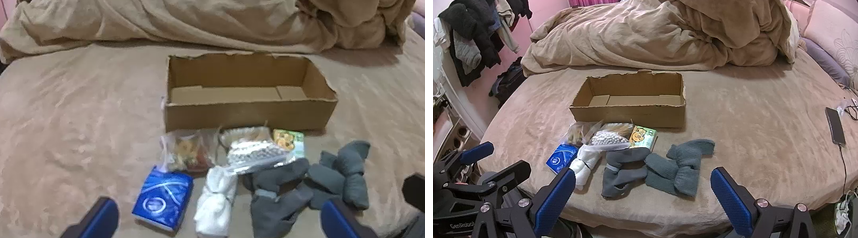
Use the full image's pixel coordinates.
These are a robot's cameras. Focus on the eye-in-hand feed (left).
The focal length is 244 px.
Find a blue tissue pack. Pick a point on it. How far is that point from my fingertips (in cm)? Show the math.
Where the fingertips would meet: at (217, 196), depth ≈ 13.1 cm
Blue tissue pack: at (162, 199), depth ≈ 27.6 cm
Forward = object depth - fingertip depth = 27.6 - 13.1 = 14.5 cm
Right of the fingertips ≈ -6.5 cm
Down from the fingertips ≈ 4.4 cm
Total distance = sqrt(forward^2 + right^2 + down^2) = sqrt(14.5^2 + (-6.5)^2 + 4.4^2) = 16.5 cm
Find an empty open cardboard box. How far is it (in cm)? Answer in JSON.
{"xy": [250, 93], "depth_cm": 42.9}
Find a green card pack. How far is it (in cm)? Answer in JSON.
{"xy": [289, 141], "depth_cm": 33.3}
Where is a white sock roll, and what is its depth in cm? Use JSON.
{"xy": [216, 205], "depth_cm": 26.1}
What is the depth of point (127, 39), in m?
0.56
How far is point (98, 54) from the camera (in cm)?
52.1
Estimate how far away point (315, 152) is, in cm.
35.7
